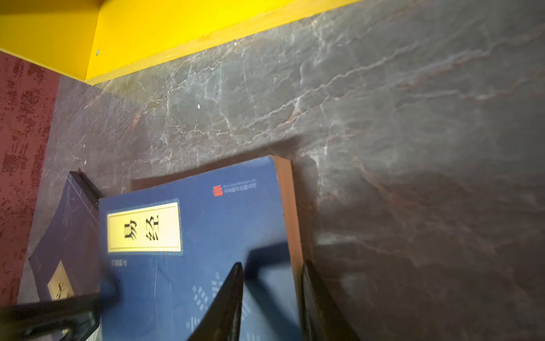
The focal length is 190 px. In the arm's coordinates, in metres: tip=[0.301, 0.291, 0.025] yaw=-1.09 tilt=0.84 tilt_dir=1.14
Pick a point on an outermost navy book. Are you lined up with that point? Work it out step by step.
Outermost navy book: at (180, 229)
Going straight down, the gripper lands at: (267, 275)
Offset right in the picture ≈ -0.062 m
Offset up in the picture ≈ 0.017 m
Picture right, in the arm's axes = (cos(yaw), sin(yaw)) = (cos(-1.09), sin(-1.09)) = (0.462, -0.887)
Picture up, in the arm's axes = (-sin(yaw), cos(yaw)) = (0.887, 0.462)
Move = offset right × picture right + offset up × picture up = -0.062 × (0.462, -0.887) + 0.017 × (0.887, 0.462) = (-0.014, 0.063) m
New position = tip + move = (0.301, 0.291) + (-0.014, 0.063) = (0.287, 0.354) m
Distance to move = √((-0.014)² + 0.063²) = 0.065 m
Lined up (within 0.02 m)? 0.065 ≥ 0.02, so no
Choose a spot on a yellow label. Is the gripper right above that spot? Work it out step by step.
Yellow label: at (142, 230)
Going straight down, the gripper lands at: (267, 275)
Offset right in the picture ≈ -0.105 m
Offset up in the picture ≈ 0.013 m
Picture right, in the arm's axes = (cos(yaw), sin(yaw)) = (cos(-1.09), sin(-1.09)) = (0.462, -0.887)
Picture up, in the arm's axes = (-sin(yaw), cos(yaw)) = (0.887, 0.462)
Move = offset right × picture right + offset up × picture up = -0.105 × (0.462, -0.887) + 0.013 × (0.887, 0.462) = (-0.037, 0.099) m
New position = tip + move = (0.301, 0.291) + (-0.037, 0.099) = (0.264, 0.390) m
Distance to move = √((-0.037)² + 0.099²) = 0.106 m
Lined up (within 0.02 m)? 0.106 ≥ 0.02, so no
